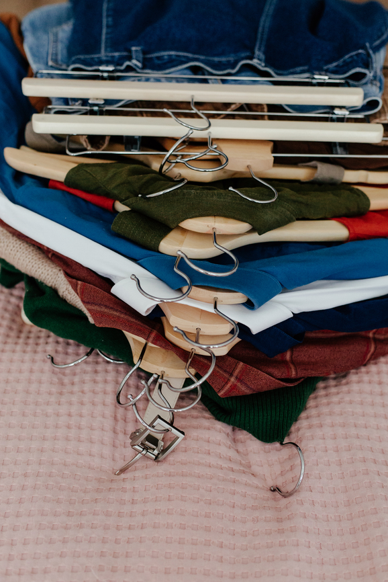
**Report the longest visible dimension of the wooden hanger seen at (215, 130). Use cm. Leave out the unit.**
35.0

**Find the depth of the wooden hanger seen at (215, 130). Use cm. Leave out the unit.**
66.3

